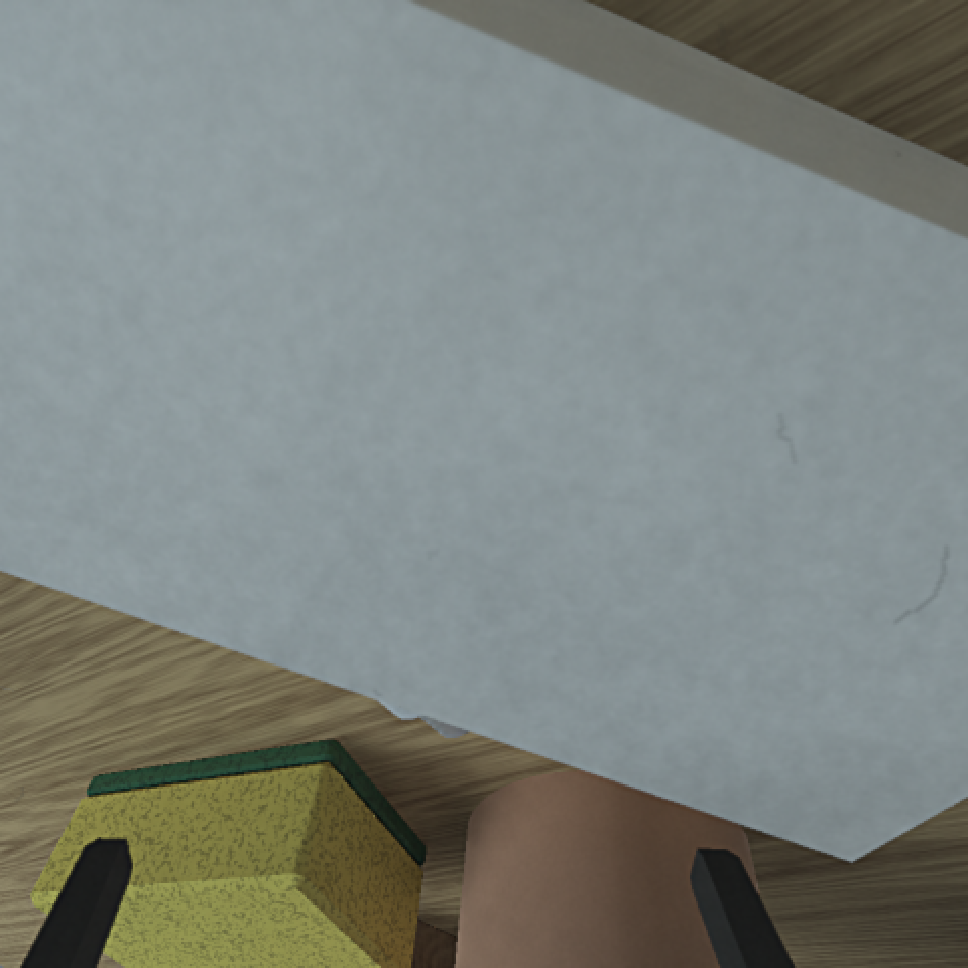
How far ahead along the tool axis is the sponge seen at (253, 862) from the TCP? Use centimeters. Something like 4.4 centimeters.
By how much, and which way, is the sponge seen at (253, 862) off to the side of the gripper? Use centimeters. Probably 3.6 centimeters left.
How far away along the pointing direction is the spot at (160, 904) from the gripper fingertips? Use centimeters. Close to 4.6 centimeters.
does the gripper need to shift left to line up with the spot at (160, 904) yes
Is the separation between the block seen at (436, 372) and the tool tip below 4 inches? yes
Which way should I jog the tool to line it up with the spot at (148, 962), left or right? Hmm, left.
